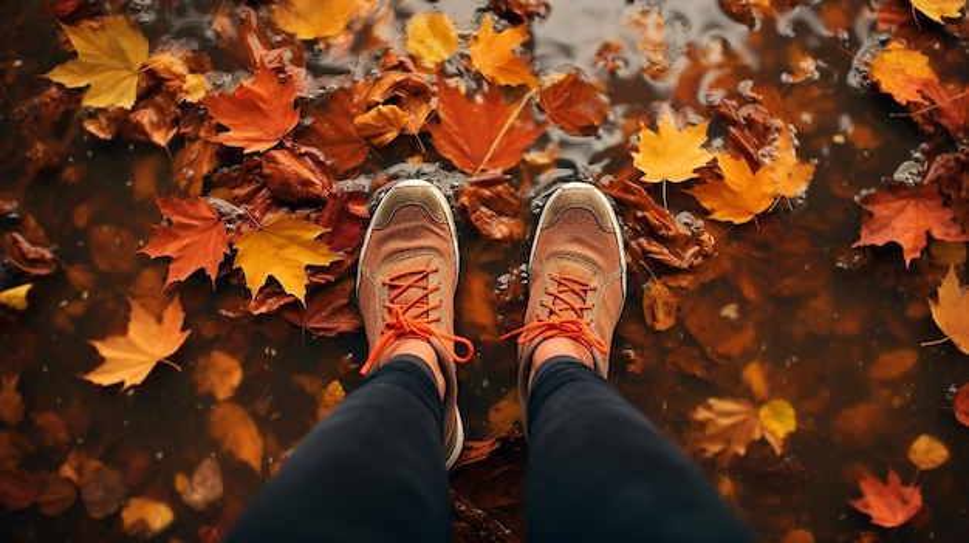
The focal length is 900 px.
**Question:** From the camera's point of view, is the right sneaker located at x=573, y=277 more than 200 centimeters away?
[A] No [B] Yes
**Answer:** [A]

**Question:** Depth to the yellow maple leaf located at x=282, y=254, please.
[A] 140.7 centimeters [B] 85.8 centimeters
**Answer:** [B]

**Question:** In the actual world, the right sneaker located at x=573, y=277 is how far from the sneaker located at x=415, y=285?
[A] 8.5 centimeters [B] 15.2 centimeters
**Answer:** [B]

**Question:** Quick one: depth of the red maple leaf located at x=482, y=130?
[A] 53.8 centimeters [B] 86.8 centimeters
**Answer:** [B]

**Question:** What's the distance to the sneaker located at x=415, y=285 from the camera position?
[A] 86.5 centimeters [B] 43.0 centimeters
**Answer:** [A]

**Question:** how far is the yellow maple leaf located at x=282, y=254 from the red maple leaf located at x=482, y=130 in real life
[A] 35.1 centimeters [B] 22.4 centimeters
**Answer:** [B]

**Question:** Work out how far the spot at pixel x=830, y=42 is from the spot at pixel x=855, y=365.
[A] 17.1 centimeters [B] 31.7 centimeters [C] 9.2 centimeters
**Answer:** [B]

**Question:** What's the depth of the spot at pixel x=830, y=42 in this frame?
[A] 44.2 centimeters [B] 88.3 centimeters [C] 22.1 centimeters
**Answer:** [B]

